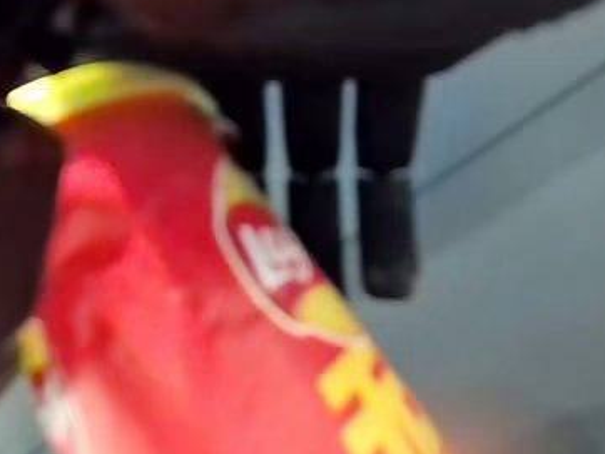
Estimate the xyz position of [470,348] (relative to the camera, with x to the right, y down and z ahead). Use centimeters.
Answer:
(11.4, 8.1, 35.1)

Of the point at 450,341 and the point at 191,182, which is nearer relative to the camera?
the point at 191,182

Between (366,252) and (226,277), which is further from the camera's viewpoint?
(366,252)

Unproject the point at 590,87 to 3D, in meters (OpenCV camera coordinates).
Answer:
(0.180, -0.087, 0.307)

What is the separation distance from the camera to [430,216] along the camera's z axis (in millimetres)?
355

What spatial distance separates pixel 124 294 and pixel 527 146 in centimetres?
30.8

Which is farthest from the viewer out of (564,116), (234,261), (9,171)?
(564,116)

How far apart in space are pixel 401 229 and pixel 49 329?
0.273 ft

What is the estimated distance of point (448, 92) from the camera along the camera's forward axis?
0.341 m

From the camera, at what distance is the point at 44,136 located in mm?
62

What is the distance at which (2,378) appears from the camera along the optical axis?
0.088 meters

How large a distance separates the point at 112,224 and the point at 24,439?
20.21 inches

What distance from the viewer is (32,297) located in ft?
0.254

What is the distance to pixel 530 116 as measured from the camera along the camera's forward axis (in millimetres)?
322

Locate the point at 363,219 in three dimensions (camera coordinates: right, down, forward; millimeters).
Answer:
(16, -2, 132)

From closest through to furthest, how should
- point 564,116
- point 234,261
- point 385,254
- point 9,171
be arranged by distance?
point 9,171, point 234,261, point 385,254, point 564,116

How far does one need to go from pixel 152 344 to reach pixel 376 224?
7.0 cm

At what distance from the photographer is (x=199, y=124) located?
0.295 ft

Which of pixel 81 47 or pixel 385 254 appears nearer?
pixel 81 47

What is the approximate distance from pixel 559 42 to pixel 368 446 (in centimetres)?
31.5

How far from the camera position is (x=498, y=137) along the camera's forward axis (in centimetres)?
33.1

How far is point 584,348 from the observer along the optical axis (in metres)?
0.323
